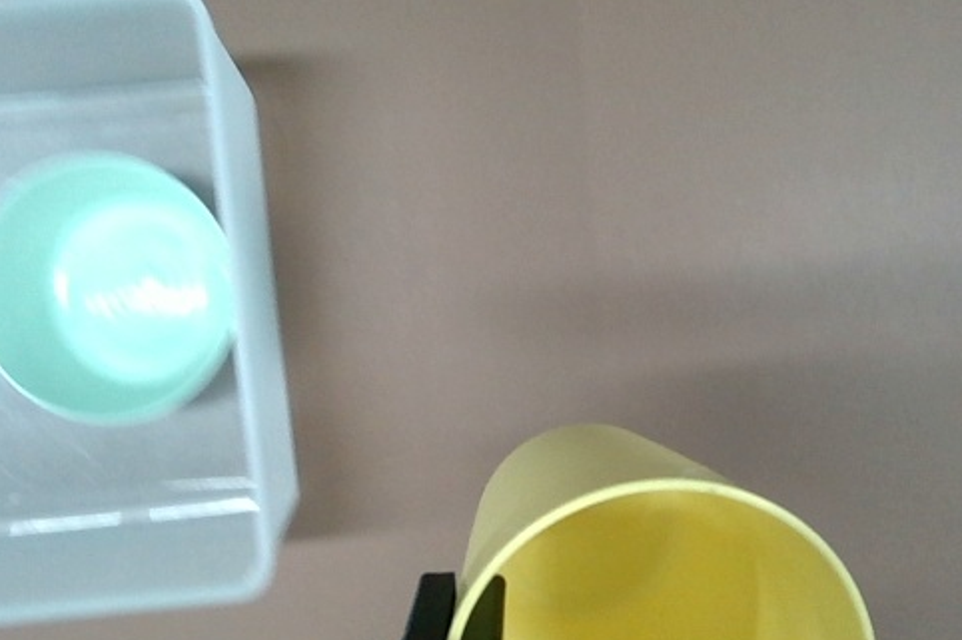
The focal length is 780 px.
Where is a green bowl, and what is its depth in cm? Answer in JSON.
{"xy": [98, 260], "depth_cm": 39.3}
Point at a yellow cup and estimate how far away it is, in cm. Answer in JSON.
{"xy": [649, 569], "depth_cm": 20.7}
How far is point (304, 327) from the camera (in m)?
0.399
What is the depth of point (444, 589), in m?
0.152
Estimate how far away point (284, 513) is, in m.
0.371
